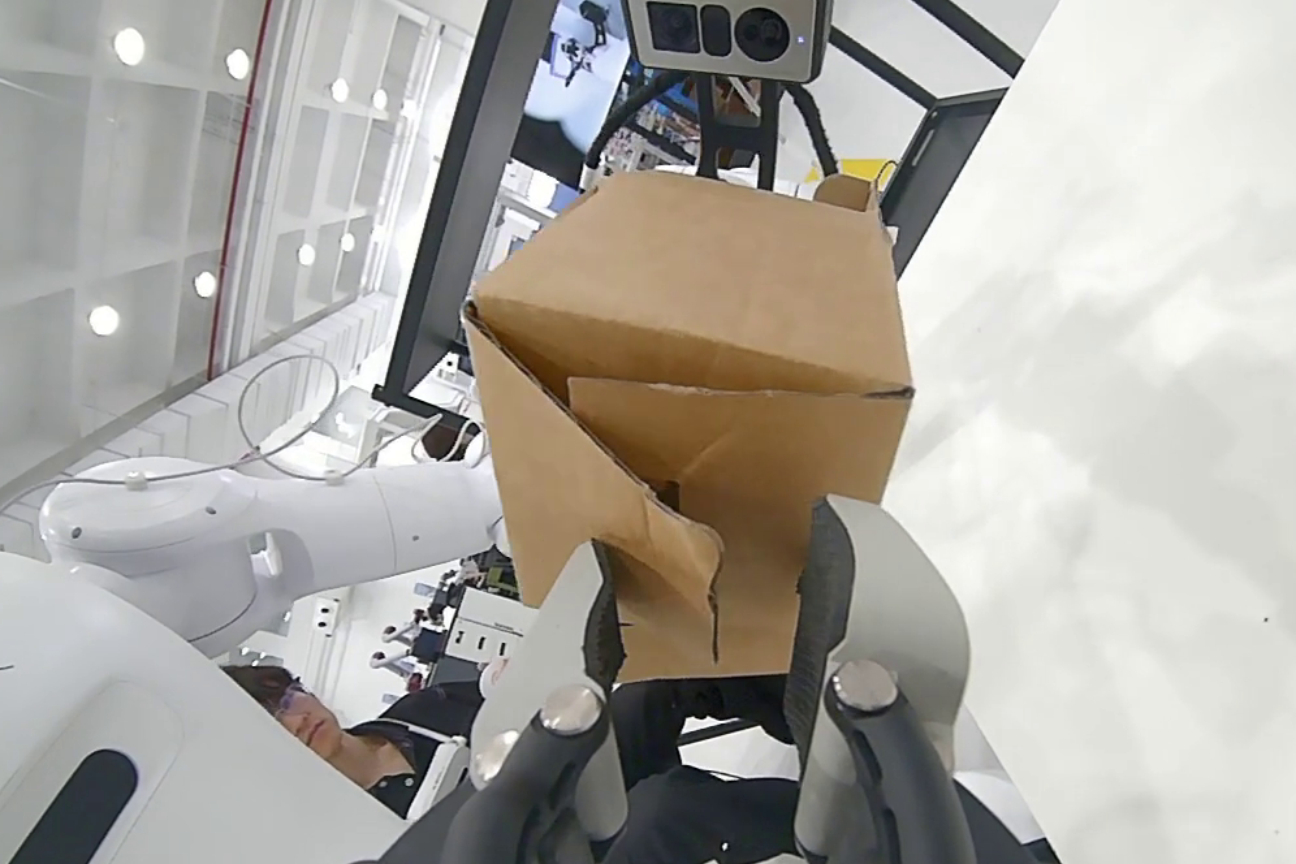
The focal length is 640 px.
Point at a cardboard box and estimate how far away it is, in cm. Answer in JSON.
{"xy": [691, 361], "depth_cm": 11.5}
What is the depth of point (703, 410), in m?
0.115
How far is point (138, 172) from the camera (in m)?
3.496
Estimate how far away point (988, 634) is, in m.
0.374
